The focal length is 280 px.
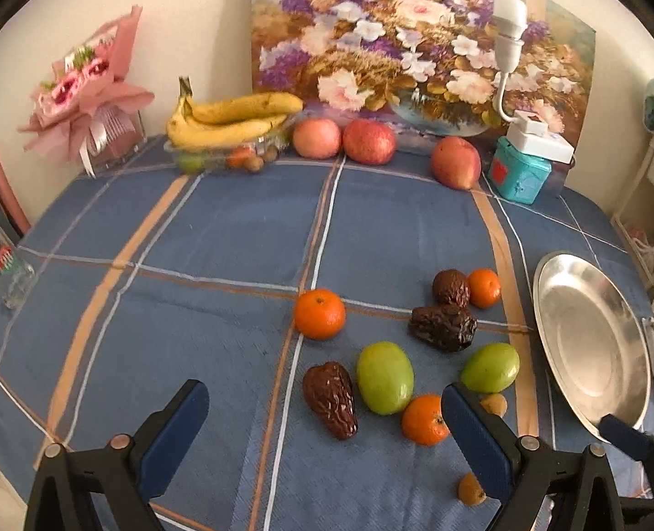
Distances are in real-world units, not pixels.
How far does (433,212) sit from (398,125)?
0.184 meters

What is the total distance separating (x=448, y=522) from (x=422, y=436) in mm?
76

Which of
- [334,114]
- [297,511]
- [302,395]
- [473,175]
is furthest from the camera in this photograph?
[334,114]

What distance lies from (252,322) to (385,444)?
0.462 ft

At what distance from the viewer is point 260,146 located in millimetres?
340

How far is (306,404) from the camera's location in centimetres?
18.0

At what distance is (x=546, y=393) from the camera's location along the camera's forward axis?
176 millimetres

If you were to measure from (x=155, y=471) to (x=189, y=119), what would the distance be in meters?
0.454

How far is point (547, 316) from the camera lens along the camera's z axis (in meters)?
0.228

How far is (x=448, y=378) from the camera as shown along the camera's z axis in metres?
0.193

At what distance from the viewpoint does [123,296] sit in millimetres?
233

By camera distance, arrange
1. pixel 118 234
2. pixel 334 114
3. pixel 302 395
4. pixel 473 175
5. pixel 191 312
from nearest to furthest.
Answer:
pixel 302 395 < pixel 191 312 < pixel 118 234 < pixel 473 175 < pixel 334 114

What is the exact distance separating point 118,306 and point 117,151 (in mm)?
414

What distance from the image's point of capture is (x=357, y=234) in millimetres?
288

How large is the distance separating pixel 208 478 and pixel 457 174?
0.422 m

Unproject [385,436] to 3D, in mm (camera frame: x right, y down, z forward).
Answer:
(41, 117, 164)

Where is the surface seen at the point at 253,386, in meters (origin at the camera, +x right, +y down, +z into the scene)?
(-0.054, 0.088, 0.186)

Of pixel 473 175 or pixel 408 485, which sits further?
pixel 473 175

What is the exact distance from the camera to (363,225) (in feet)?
0.977

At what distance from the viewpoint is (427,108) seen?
1.228 feet

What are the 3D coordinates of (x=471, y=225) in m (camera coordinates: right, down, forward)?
(0.171, -0.051, 0.302)

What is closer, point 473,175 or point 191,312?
point 191,312

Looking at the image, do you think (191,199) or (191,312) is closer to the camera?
(191,312)
